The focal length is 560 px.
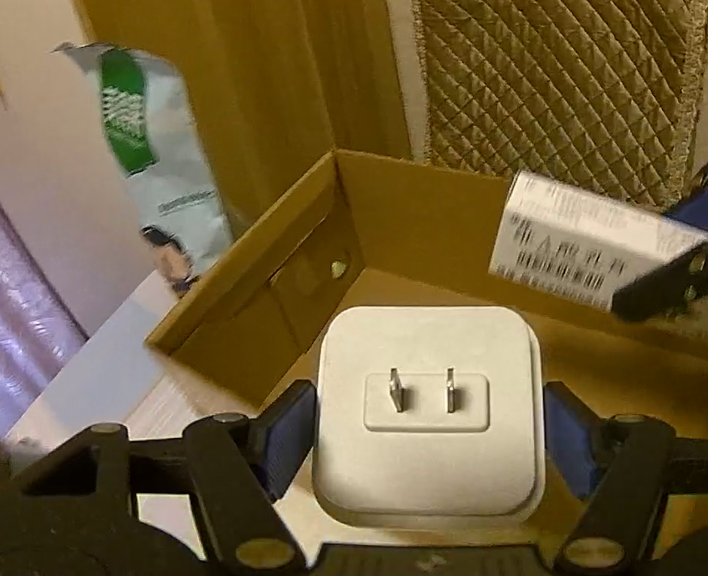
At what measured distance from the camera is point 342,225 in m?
0.462

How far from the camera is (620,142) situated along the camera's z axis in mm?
677

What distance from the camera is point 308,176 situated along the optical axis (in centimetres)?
41.0

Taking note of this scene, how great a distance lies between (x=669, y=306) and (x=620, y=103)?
0.567m

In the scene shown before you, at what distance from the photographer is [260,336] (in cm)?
41.1

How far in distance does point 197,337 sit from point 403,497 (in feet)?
0.834

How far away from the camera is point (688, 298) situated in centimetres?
17.8

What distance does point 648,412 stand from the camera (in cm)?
34.6

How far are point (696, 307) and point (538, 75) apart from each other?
61.0 centimetres

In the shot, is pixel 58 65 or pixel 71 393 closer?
pixel 71 393

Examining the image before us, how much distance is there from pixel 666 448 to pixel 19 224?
1322 mm

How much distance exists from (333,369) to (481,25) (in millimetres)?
699

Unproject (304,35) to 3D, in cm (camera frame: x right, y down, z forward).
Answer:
(-7.4, -33.7, 70.2)

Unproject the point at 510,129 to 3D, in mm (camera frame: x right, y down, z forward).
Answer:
(226, -233, 777)

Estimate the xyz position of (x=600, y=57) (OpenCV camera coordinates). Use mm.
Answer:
(312, -297, 629)

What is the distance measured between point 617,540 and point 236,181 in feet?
2.206

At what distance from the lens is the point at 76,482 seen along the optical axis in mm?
82

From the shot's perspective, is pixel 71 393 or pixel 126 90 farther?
pixel 71 393

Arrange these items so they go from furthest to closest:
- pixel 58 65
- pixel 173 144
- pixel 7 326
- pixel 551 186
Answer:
pixel 7 326 → pixel 58 65 → pixel 173 144 → pixel 551 186

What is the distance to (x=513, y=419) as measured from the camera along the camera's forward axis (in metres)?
0.131

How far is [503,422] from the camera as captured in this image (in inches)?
5.18

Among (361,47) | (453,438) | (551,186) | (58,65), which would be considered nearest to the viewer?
(453,438)

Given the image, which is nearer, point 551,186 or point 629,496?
point 629,496
